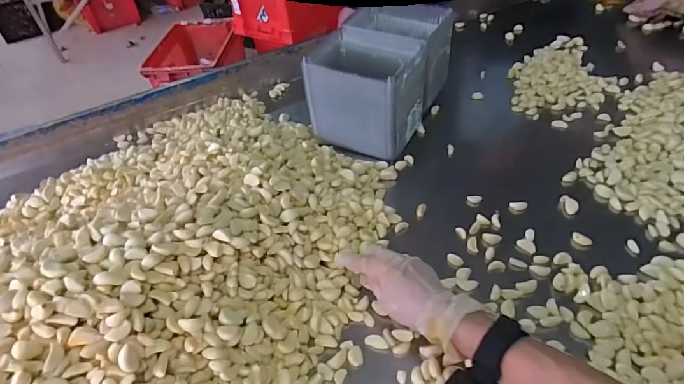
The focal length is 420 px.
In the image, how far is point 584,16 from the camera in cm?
117.8

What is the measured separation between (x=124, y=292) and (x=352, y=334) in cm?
26.8

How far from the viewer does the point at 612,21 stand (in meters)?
1.13

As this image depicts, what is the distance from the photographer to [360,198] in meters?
0.67

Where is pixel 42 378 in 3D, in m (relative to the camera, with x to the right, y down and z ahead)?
(-0.280, 0.175, 0.398)

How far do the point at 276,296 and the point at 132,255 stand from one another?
0.17 m

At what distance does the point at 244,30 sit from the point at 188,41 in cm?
45.0

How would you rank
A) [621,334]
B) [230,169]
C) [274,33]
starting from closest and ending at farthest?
1. [621,334]
2. [230,169]
3. [274,33]

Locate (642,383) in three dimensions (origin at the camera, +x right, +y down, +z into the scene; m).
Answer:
(0.318, 0.203, 0.450)

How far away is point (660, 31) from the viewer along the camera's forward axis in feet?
3.51

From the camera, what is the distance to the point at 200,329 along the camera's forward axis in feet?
1.50

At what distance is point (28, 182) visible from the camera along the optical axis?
0.90m

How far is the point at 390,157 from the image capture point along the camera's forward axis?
747 millimetres

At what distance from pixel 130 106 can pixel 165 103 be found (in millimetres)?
68

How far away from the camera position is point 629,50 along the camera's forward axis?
3.608 ft

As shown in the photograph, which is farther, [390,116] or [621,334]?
[390,116]

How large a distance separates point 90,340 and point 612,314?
22.97 inches

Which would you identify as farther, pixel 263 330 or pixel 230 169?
pixel 230 169

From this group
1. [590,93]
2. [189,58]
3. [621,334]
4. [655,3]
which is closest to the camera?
[621,334]

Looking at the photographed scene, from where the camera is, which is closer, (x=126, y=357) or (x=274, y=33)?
(x=126, y=357)

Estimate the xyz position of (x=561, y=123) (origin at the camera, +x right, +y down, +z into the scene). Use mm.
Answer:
(412, -129, 798)

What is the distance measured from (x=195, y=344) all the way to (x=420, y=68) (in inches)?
20.76

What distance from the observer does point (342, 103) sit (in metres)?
0.73
